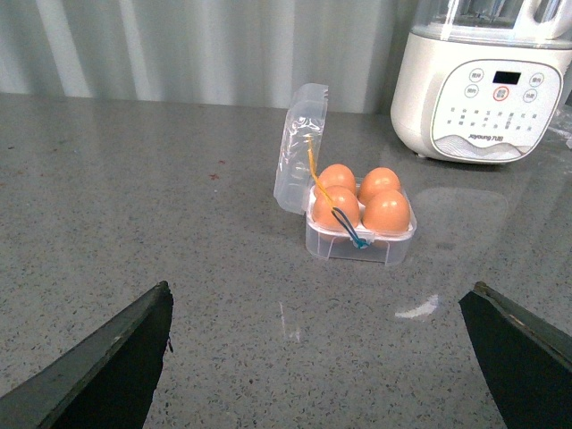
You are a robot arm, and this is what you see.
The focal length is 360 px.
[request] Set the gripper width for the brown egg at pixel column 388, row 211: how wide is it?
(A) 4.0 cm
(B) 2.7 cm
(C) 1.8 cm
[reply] A
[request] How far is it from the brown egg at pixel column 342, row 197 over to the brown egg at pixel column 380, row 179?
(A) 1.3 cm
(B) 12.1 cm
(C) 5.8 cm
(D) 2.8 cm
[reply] C
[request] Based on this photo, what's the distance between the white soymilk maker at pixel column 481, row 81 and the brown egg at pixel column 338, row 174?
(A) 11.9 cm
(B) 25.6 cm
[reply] B
